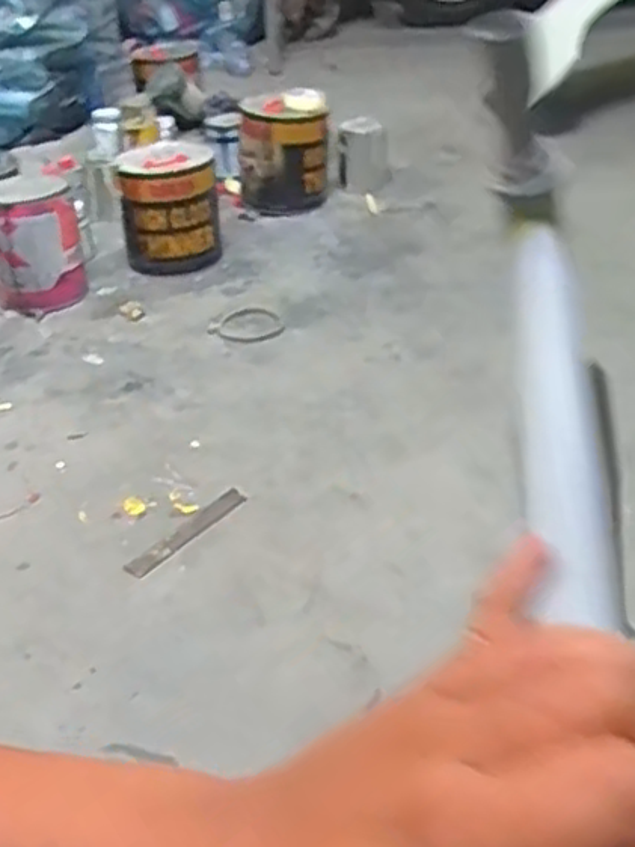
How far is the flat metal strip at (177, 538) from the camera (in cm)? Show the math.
Endpoints: (128, 574), (240, 492)
Actual size ≈ 16.3 cm
Apparent size = √((240 − 128)² + (574 − 492)²) = 139 px
Focal length ≈ 940 px
Depth = focal length × actual size ÷ apparent size = 940 × 16.3 ÷ 139 = 110.2 cm
